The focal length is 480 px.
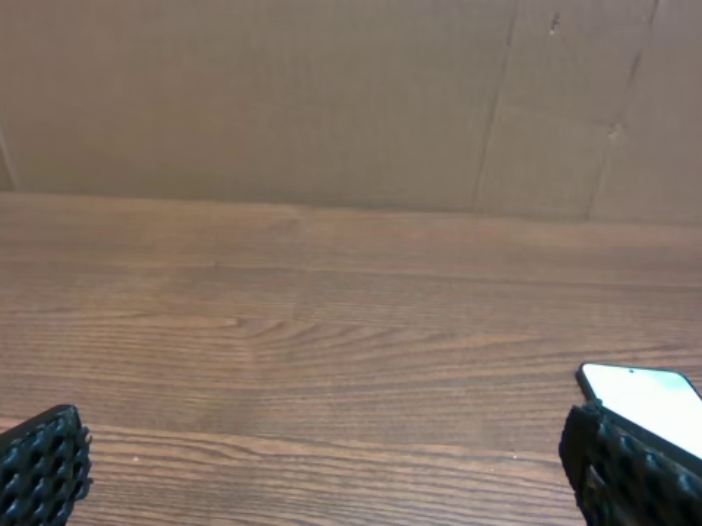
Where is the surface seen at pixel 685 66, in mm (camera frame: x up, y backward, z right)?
(216, -546, 366)

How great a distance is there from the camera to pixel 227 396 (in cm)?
32.4

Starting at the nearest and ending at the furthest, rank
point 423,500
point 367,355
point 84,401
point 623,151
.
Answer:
1. point 423,500
2. point 84,401
3. point 367,355
4. point 623,151

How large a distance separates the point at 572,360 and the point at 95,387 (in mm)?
358

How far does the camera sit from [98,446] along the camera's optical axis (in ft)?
0.919

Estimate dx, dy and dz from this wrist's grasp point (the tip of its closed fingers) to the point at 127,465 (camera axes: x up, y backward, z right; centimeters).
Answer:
(-8.6, -17.6, -12.4)

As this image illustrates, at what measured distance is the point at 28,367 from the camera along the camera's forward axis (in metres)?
0.332

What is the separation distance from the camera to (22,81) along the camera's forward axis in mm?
572

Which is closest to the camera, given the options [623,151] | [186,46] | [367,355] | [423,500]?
[423,500]

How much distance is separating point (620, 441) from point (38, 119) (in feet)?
2.362

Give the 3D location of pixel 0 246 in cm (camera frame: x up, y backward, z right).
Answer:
(1.8, -48.2, -37.7)

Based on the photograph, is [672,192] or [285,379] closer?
[285,379]

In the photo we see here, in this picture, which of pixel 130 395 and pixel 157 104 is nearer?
pixel 130 395

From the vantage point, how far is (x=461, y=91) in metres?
0.559

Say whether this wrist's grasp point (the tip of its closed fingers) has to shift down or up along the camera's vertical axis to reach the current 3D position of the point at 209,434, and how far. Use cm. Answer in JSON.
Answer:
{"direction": "down", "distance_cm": 7.5}

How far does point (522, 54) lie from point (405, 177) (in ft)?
0.612

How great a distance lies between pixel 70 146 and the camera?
60.9 centimetres

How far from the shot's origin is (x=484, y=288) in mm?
470

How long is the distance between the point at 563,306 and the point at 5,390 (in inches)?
18.09

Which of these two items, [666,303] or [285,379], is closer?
[285,379]

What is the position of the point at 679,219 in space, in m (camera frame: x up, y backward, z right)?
(0.055, -0.634, 0.417)

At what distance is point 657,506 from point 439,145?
21.76 inches

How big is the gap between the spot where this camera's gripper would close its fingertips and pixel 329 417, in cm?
23.2

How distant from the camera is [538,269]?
0.508 m

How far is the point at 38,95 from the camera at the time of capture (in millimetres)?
579

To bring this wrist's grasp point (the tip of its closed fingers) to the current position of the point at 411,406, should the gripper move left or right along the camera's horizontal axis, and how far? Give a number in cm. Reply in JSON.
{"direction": "right", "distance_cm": 4.9}

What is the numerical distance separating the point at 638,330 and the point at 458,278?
0.158m
